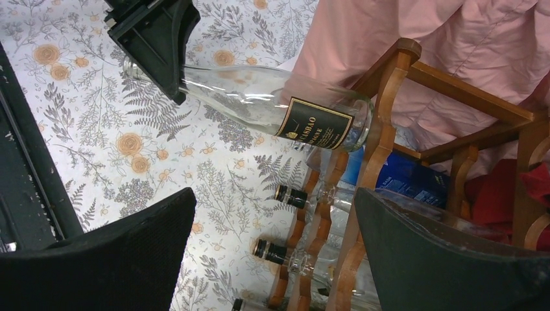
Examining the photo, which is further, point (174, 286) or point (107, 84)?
point (107, 84)

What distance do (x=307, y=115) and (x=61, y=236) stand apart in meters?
0.421

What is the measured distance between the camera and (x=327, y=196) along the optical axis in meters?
0.373

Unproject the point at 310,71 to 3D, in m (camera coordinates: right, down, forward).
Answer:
(0.051, -0.133, 0.429)

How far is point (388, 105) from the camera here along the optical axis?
1.029 feet

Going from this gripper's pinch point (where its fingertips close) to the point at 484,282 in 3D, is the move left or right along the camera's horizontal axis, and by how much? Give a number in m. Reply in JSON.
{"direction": "right", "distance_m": 0.044}

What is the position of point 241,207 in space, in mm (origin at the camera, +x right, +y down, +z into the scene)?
(-64, 85, 494)

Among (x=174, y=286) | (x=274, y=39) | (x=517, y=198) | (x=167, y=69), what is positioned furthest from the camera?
(x=274, y=39)

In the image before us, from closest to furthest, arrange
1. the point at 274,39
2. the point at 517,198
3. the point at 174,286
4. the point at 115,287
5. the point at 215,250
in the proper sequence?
the point at 115,287 < the point at 174,286 < the point at 517,198 < the point at 215,250 < the point at 274,39

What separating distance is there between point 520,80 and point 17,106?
2.384 feet

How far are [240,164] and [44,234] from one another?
1.051 ft

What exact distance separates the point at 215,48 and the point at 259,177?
0.272 metres

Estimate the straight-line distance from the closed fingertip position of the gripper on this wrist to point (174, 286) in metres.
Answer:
0.064

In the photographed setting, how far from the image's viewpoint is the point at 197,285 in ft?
1.479

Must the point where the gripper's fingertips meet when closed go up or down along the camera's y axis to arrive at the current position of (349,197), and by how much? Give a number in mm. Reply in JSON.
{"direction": "down", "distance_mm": 32}

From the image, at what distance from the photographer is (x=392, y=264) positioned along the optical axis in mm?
104

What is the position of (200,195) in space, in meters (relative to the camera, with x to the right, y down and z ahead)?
(-0.133, 0.063, 0.485)

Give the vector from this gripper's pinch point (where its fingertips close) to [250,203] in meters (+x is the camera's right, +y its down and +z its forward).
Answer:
(-0.048, 0.061, 0.350)

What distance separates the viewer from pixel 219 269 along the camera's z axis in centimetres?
46.3

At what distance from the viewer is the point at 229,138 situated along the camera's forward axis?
20.45 inches

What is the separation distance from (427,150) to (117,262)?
1.824ft

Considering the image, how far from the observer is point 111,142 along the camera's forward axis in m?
0.474

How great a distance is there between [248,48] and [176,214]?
20.29 inches

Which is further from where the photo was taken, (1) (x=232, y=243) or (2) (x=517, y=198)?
(1) (x=232, y=243)

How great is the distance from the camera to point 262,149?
0.527 m

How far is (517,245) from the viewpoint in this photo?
326 mm

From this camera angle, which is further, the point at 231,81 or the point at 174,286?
the point at 231,81
